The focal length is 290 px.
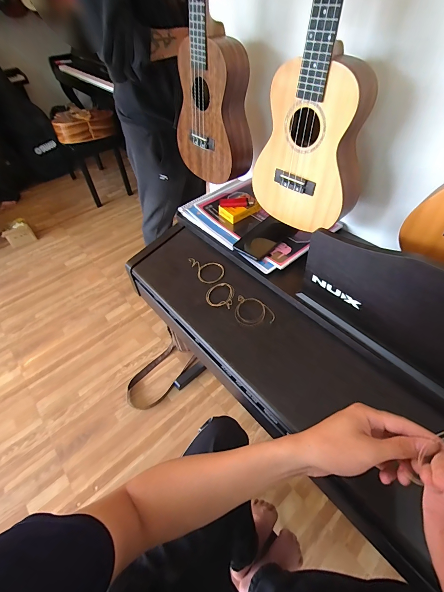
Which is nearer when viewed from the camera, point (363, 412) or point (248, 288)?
point (363, 412)

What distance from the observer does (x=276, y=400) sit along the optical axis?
0.478 m

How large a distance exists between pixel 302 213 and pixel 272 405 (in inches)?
14.40

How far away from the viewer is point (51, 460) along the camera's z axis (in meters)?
1.117

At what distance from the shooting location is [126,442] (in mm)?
1133

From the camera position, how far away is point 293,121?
1.581 feet

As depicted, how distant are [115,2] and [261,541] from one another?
1.504 metres

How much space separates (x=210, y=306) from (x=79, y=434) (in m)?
0.956

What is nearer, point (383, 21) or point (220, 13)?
point (383, 21)

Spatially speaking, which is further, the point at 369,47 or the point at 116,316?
the point at 116,316

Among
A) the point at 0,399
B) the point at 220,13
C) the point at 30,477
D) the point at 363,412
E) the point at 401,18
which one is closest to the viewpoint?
the point at 363,412

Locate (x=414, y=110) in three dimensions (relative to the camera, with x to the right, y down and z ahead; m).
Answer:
(0.317, -0.305, 0.470)

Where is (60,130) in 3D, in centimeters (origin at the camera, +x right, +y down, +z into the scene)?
(-108.2, -111.3, 192.0)

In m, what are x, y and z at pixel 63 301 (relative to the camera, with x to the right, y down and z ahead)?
(-0.913, 0.031, 1.646)

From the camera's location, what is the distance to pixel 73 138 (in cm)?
201.4

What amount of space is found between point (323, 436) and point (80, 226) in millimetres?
2266

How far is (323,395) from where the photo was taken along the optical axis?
1.497 ft

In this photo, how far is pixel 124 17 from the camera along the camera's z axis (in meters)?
0.766

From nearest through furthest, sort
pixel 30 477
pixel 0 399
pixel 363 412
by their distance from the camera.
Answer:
pixel 363 412 → pixel 30 477 → pixel 0 399

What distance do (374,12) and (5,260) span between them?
216.5 centimetres

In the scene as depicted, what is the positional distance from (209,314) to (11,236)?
1.987 metres

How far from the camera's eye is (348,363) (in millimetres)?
473

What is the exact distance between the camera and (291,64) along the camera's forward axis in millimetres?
441
